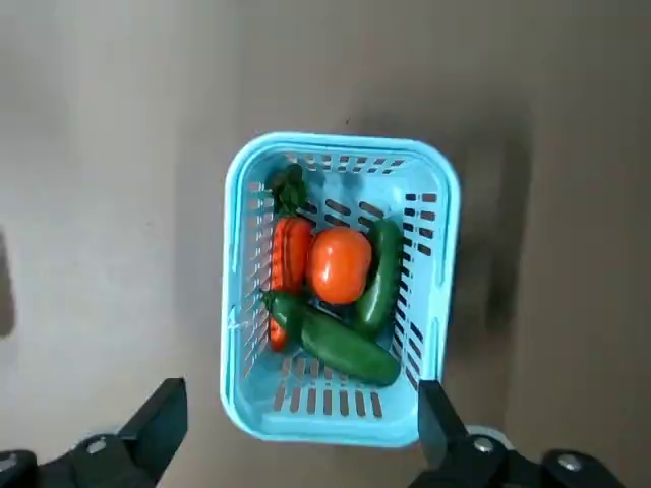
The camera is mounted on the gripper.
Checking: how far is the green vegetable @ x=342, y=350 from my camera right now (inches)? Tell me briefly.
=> The green vegetable @ x=342, y=350 appears at a camera distance of 16.9 in.
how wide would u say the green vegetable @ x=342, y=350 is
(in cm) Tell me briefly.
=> In reality, the green vegetable @ x=342, y=350 is 4.5 cm wide.
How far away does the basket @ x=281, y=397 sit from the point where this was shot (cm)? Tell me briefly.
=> In camera coordinates, the basket @ x=281, y=397 has a depth of 40.7 cm.
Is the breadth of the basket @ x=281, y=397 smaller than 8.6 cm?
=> no
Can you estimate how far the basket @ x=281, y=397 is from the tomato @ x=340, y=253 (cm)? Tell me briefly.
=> The tomato @ x=340, y=253 and the basket @ x=281, y=397 sit about 16.1 cm from each other.
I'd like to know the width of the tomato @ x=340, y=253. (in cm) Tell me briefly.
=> The real width of the tomato @ x=340, y=253 is roughly 6.6 cm.
